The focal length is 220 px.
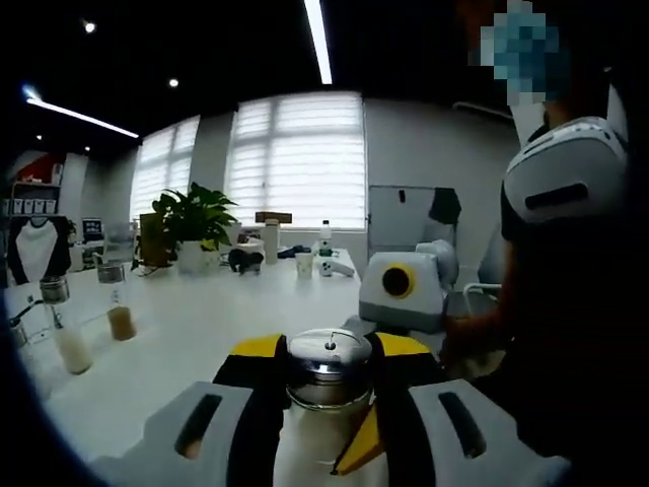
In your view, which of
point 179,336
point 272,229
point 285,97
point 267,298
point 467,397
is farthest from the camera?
point 285,97

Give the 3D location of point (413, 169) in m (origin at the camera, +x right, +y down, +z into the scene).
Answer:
(0.876, -0.771, 2.080)

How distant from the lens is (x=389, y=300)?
0.16 metres

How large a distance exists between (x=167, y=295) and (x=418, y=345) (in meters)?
0.60

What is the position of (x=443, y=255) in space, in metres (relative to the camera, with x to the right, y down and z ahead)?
(0.098, 0.012, 0.168)

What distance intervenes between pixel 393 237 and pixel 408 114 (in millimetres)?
1488

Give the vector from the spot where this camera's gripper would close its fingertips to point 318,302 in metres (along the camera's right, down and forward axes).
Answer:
(-0.028, 0.097, 0.378)

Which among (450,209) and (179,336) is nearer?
(179,336)

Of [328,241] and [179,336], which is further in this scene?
[328,241]

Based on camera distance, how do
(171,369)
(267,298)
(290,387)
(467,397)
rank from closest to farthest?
1. (467,397)
2. (290,387)
3. (171,369)
4. (267,298)

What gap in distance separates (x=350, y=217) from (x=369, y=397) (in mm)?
2183

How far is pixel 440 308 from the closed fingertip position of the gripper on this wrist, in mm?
88

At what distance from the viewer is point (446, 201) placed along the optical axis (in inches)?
73.99

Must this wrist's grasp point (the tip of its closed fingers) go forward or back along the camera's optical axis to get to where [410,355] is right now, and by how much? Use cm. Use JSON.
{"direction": "back", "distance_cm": 4.7}

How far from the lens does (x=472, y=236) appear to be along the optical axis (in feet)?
6.68

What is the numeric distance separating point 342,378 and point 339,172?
7.540ft

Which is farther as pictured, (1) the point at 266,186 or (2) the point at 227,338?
(1) the point at 266,186

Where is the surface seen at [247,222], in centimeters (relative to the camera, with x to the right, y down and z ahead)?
(-98.0, -22.5, 236.4)

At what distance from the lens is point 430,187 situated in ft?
6.47

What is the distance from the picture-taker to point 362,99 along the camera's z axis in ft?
7.02

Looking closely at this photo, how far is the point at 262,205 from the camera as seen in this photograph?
2335mm

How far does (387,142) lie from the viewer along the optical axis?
2.11 meters

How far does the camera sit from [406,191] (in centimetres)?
200.1

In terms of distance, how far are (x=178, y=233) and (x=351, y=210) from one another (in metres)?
1.78

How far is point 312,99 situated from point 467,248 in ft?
8.36

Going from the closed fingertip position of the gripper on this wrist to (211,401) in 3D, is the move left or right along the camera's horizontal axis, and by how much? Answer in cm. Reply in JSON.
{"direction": "left", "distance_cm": 3.6}

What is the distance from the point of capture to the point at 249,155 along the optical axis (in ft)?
7.60
